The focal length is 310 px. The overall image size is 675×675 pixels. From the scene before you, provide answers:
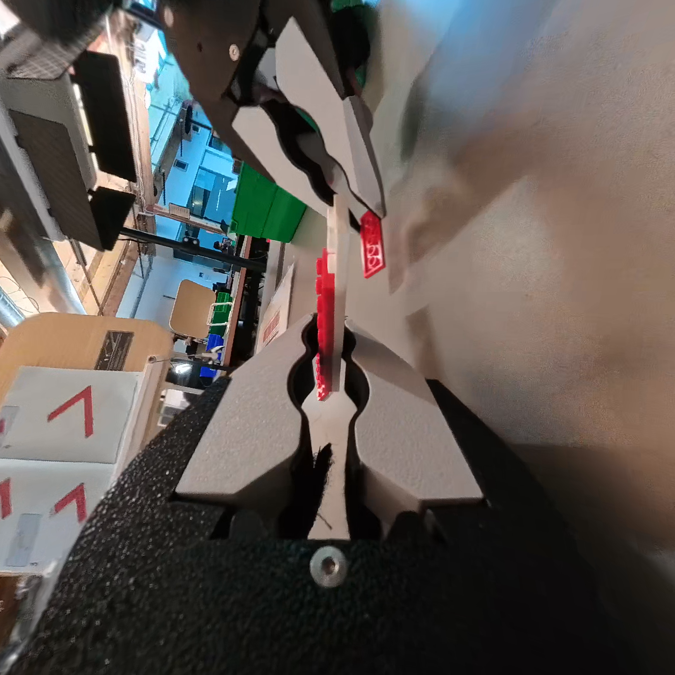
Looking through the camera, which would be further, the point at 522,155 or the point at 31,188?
the point at 31,188

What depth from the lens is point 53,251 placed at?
10.606 feet

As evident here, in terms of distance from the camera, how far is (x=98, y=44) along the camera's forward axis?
4214 millimetres

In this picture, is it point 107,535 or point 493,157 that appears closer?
point 107,535

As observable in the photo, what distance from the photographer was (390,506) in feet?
0.220

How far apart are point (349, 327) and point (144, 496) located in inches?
3.25

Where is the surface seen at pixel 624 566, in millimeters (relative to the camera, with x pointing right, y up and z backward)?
(66, -53, -72)

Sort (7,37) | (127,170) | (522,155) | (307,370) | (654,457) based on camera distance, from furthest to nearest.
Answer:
(127,170) → (7,37) → (522,155) → (307,370) → (654,457)

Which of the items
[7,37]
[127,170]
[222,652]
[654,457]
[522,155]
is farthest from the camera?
[127,170]

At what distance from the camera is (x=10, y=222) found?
273.7 centimetres

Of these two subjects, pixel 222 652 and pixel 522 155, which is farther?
pixel 522 155

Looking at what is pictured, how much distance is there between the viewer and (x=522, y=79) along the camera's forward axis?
0.138 meters

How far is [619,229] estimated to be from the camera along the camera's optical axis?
3.58 inches

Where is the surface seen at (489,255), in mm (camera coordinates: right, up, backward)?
(61, 33, -132)

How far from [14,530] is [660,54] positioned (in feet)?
1.985

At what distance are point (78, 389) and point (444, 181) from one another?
517 millimetres

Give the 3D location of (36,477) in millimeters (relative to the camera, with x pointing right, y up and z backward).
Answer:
(-371, -173, -361)

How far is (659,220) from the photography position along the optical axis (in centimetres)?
8.3

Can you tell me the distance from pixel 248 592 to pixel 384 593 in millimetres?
20

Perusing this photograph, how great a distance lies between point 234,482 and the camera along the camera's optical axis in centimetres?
6.4

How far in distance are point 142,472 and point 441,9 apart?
1.014 ft

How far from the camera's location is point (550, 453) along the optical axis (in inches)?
3.64

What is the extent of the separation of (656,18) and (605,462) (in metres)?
0.124
